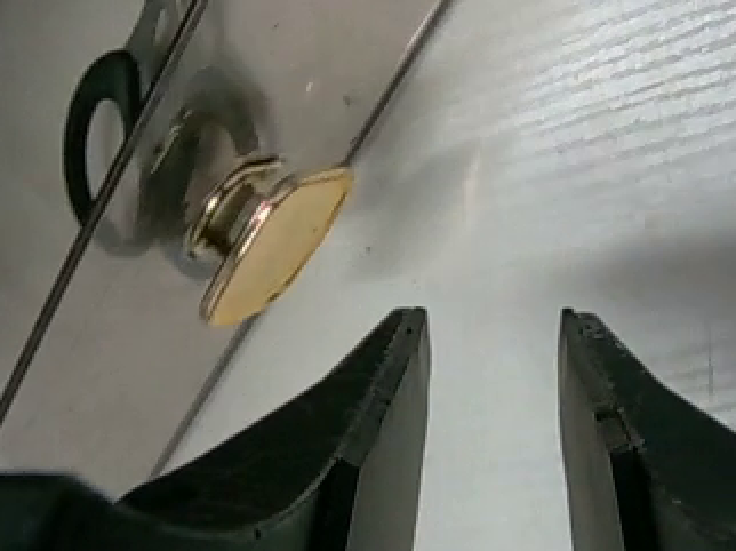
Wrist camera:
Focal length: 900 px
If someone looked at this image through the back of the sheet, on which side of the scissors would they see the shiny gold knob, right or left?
left
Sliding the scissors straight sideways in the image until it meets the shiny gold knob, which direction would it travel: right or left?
right
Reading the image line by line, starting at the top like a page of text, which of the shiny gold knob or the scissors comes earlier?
the scissors
